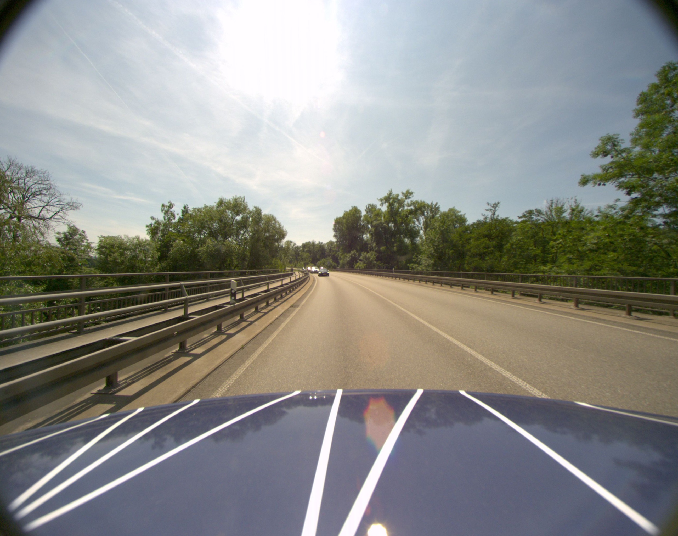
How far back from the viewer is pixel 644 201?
10.9m

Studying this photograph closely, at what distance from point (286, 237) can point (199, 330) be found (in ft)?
122

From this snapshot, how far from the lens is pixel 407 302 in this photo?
419 inches

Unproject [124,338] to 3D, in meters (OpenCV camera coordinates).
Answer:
(-4.78, 1.49, 5.27)

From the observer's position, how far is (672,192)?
36.1 ft

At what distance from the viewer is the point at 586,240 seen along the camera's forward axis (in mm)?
13080

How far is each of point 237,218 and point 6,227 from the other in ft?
91.6

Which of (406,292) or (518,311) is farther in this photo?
(406,292)

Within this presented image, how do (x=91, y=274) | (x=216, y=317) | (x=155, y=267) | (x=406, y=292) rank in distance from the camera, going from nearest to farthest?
(x=216, y=317) < (x=406, y=292) < (x=155, y=267) < (x=91, y=274)

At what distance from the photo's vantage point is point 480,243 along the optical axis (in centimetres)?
3454

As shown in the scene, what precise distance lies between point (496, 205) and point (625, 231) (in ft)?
84.0

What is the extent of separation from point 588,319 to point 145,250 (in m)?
40.4

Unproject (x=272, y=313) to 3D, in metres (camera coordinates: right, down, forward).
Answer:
(-2.49, 1.55, 8.70)

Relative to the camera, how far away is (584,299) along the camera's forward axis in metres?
6.96

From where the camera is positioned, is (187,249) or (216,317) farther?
(187,249)

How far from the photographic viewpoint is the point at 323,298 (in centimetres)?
1323

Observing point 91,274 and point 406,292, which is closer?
point 406,292

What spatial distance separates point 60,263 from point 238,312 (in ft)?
29.6

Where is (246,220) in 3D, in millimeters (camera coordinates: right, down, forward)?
(-13762, -7333, 34856)

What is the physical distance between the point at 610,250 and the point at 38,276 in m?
27.4

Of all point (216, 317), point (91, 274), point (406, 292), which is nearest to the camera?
point (216, 317)

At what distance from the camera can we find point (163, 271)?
33358 millimetres

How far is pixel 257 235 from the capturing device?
128ft
